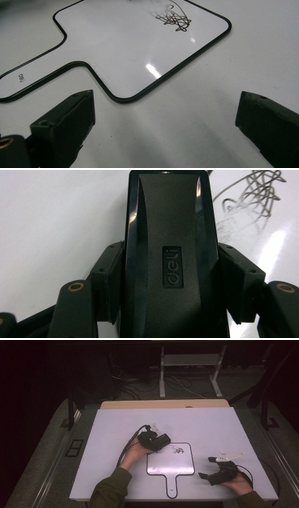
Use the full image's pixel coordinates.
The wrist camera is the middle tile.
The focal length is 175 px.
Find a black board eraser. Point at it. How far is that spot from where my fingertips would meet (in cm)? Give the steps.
Where the fingertips would meet: pixel (168, 255), depth ≈ 11.4 cm
Black board eraser: pixel (169, 252), depth ≈ 7.9 cm
Ahead = object depth − fingertip depth = 7.9 − 11.4 = -3.5 cm
Right of the fingertips ≈ -0.2 cm
Down from the fingertips ≈ -0.4 cm
Total distance = √(ahead² + right² + down²) = √((-3.5)² + (-0.2)² + (-0.4)²) = 3.5 cm
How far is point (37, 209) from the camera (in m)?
0.140
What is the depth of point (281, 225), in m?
0.127
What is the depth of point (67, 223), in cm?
13.5
